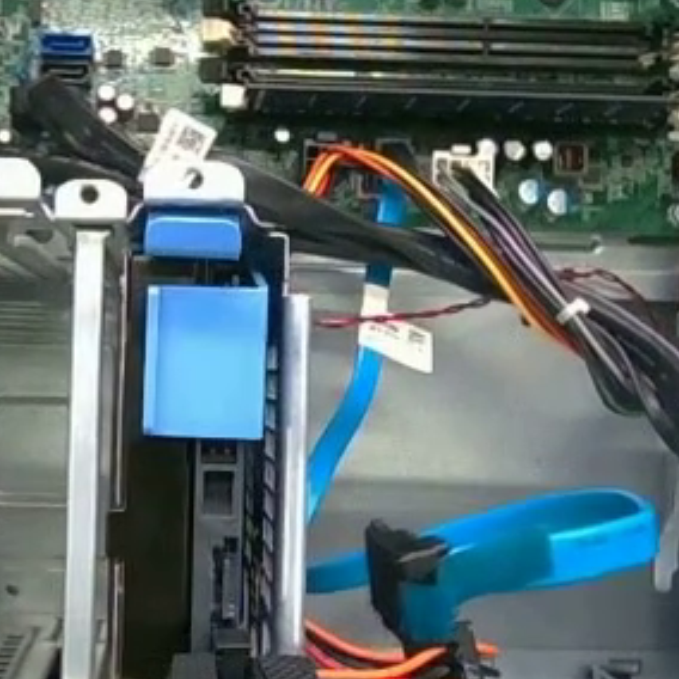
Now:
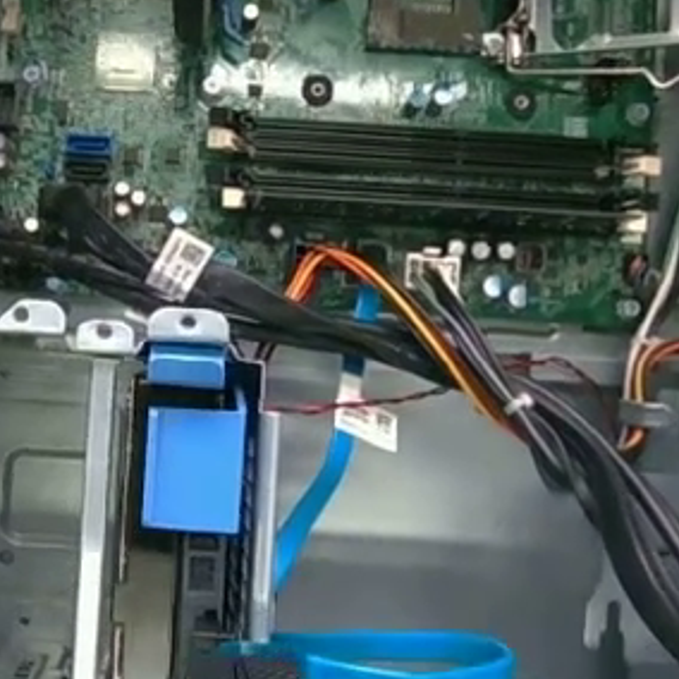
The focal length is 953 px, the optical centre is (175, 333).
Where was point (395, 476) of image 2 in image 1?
[423, 414]
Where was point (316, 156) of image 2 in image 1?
[325, 51]
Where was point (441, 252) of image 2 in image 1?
[470, 151]
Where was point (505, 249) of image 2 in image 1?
[542, 149]
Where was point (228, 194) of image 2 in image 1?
[227, 92]
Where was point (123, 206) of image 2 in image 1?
[107, 112]
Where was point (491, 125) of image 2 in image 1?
[519, 13]
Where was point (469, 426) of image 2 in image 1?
[507, 351]
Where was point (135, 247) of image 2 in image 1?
[123, 140]
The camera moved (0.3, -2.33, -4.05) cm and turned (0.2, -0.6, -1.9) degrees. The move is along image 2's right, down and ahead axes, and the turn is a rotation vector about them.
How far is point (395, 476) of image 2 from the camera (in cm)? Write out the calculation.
Match in image 1: (423, 414)
Lens distortion: small
With the camera's turn undone = (423, 414) rotated by (-0.2, 0.6, 1.9) degrees = (431, 426)
Shift in y = 426 - 476 = -50 px
Pixels from centre = 426 - 333 = 93 px
Depth = (focal length × move down - pixels from centre × move ahead) / shift = (953 × (-2.33) - 93 × (-4.05)) / (-50) = (-2220.49 - (-376.65)) / (-50) = -1843.84 / (-50) = 36.9 cm
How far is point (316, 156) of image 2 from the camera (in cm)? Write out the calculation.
Match in image 1: (325, 51)
Lens distortion: small
With the camera's turn undone = (325, 51) rotated by (-0.2, 0.6, 1.9) degrees = (344, 59)
Shift in y = 59 - 156 = -97 px
Pixels from centre = 59 - 333 = -274 px
Depth = (focal length × move down - pixels from centre × move ahead) / shift = (953 × (-2.33) - (-274) × (-4.05)) / (-97) = (-2220.49 - 1109.7) / (-97) = -3330.19 / (-97) = 34.3 cm
